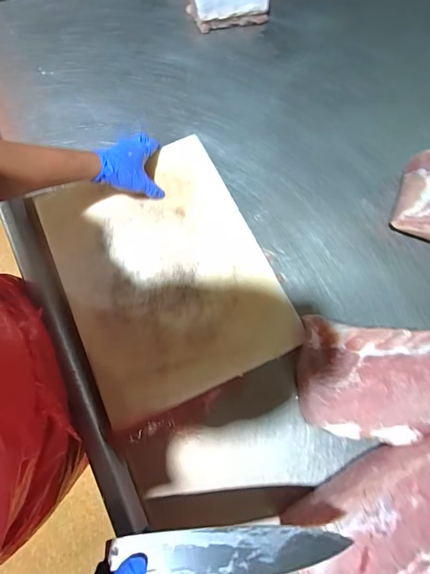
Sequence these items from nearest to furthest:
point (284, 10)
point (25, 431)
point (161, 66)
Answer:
1. point (25, 431)
2. point (161, 66)
3. point (284, 10)

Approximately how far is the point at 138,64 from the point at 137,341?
529 mm

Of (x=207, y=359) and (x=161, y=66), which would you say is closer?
(x=207, y=359)

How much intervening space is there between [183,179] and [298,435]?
41.3cm

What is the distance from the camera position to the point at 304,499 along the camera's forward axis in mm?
548

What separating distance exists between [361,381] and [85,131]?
0.592 m

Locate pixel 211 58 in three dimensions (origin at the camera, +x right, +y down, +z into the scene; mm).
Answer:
(-7, -465, 677)

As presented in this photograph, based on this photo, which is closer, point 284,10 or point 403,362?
point 403,362

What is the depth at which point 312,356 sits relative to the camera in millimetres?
545

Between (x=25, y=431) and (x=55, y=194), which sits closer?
(x=25, y=431)

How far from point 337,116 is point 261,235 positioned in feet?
0.934

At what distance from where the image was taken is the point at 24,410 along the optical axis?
1.063 ft

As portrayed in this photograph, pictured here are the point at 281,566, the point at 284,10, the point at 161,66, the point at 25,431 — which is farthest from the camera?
the point at 284,10

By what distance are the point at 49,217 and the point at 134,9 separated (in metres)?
0.500

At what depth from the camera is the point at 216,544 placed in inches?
17.14

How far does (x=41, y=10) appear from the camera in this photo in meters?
0.648

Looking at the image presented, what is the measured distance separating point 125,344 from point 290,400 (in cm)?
24.8

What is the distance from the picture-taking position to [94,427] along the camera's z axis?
0.517 metres

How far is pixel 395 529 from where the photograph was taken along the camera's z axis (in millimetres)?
505

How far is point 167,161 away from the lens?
59.6 cm

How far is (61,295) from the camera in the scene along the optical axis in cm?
58.9

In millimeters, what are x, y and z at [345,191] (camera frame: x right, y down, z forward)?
(217, -171, 651)

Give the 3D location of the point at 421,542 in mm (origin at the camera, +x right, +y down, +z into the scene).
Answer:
(217, 269, 509)
